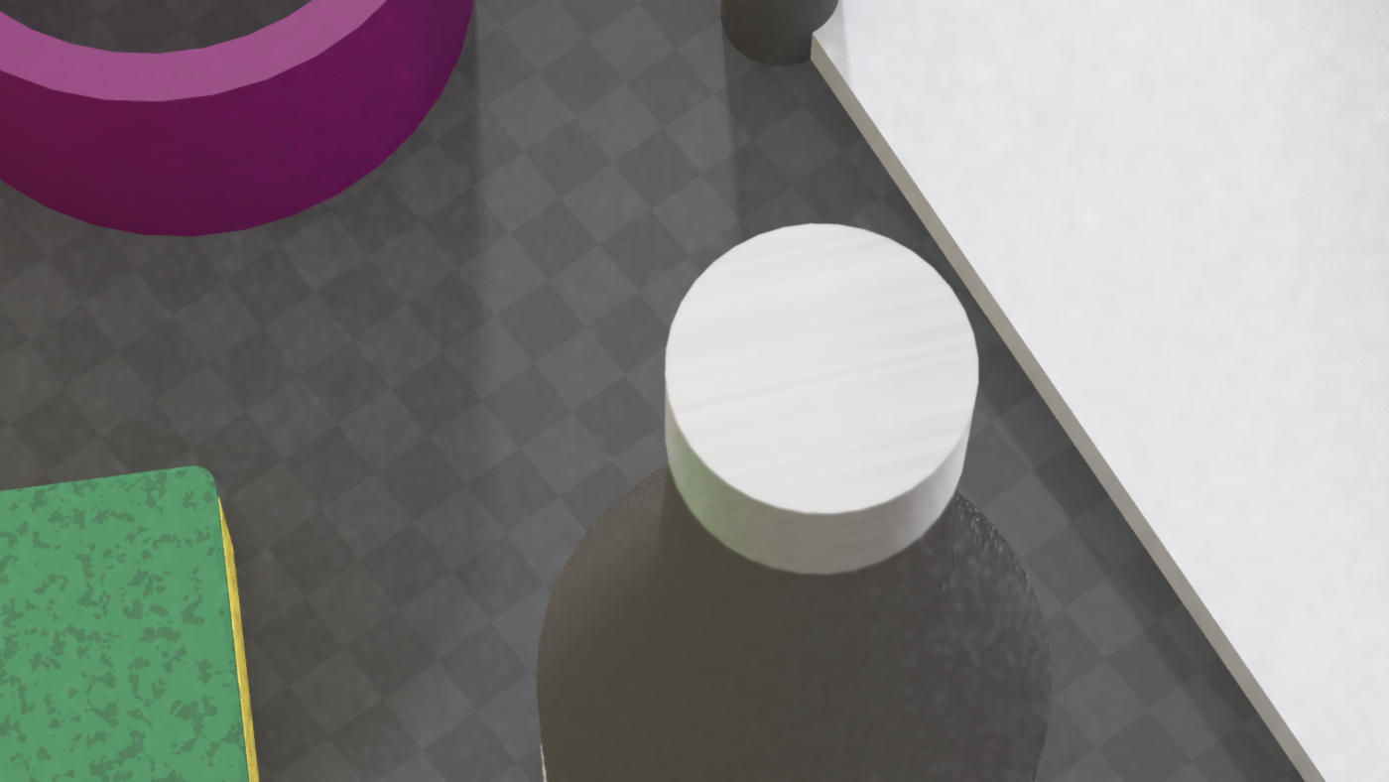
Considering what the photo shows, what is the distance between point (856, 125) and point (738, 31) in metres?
0.024

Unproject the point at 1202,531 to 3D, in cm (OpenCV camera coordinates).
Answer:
(7.7, 2.1, 63.3)

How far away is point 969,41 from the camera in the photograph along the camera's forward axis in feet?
2.179

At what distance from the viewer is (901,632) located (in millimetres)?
438

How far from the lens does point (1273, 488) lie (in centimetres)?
63.6

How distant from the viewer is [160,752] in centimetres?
59.7

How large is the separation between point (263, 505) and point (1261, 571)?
0.152m

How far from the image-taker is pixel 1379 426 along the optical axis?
0.640 metres

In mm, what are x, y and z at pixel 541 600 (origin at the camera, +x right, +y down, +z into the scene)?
(-23, 32, 638)

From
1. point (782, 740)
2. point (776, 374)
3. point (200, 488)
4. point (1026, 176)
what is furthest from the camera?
point (1026, 176)

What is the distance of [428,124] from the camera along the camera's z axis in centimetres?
66.8

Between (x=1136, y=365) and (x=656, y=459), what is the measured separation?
7.5 centimetres

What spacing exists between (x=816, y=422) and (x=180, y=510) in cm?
22.8

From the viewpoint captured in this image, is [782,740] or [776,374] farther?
[782,740]

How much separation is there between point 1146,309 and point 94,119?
0.533ft

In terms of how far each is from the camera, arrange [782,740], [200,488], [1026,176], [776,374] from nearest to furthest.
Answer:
1. [776,374]
2. [782,740]
3. [200,488]
4. [1026,176]

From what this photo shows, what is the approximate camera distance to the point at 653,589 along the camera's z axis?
1.485 ft

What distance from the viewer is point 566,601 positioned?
48.3 centimetres

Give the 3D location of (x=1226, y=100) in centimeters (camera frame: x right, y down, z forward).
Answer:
(8.4, -4.6, 66.0)

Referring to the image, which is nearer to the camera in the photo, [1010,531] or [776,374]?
[776,374]

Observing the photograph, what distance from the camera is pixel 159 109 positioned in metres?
0.618

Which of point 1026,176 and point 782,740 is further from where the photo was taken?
point 1026,176

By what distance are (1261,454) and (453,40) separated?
0.468 ft
